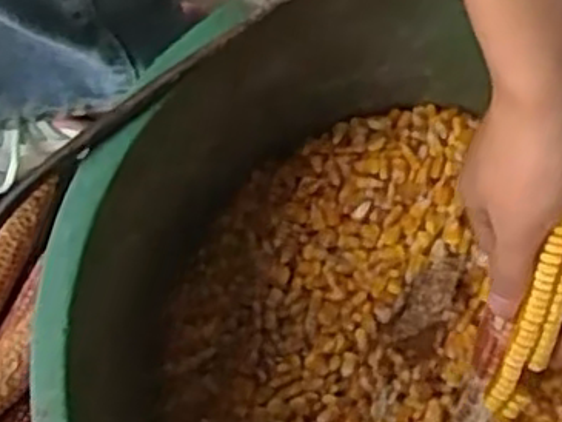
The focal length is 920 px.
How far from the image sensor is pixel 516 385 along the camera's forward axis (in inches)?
16.79

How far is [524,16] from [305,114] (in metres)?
0.159

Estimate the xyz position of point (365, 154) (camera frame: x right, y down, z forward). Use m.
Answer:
(0.042, -0.029, 0.464)

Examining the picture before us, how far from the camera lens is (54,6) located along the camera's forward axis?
0.382 m

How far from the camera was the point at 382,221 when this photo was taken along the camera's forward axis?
0.462 m

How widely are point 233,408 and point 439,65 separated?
194 millimetres

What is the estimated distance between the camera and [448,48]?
421 millimetres

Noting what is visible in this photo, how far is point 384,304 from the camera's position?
1.532ft

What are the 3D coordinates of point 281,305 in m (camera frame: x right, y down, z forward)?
(0.000, 0.048, 0.470)

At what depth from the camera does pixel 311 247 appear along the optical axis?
463 millimetres

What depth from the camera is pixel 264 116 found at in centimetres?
44.2

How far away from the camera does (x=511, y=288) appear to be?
401mm

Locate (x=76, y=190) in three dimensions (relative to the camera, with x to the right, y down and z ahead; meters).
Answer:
(-0.076, -0.008, 0.335)

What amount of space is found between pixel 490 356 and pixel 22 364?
0.255m

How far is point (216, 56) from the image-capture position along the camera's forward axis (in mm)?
343

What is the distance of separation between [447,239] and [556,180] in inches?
4.32

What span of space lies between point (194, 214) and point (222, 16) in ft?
0.417

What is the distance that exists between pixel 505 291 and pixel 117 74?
0.680 feet
